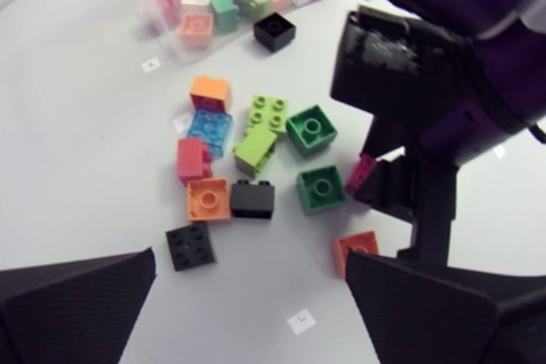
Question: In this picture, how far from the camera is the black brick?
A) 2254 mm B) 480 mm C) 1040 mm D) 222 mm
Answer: D

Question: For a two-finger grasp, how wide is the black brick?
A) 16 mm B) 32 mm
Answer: B

